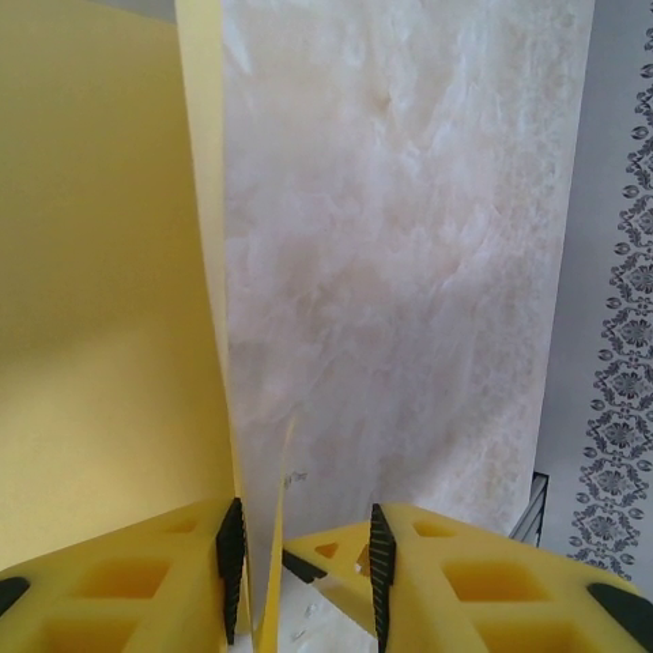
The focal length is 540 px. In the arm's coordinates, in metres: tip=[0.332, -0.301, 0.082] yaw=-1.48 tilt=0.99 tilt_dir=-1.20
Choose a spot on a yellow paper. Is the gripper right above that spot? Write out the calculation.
Yellow paper: at (51, 408)
Where the gripper would land: (93, 440)
Gap right in the picture ≈ -0.009 m
Gap up in the picture ≈ 0.011 m
Picture right, in the arm's axes = (cos(yaw), sin(yaw)) = (cos(-1.48), sin(-1.48)) = (0.091, -0.996)
Picture up, in the arm's axes = (-sin(yaw), cos(yaw)) = (0.996, 0.091)
Move = gap right · picture right + gap up · picture up = -0.009 · (0.091, -0.996) + 0.011 · (0.996, 0.091) = (0.010, 0.010) m
Goal = tip + move = (0.332, -0.301) + (0.010, 0.010) = (0.342, -0.291) m
Distance to move = √(0.010² + 0.010²) = 0.014 m
Lined up (within 0.02 m)? 0.014 < 0.02, so yes
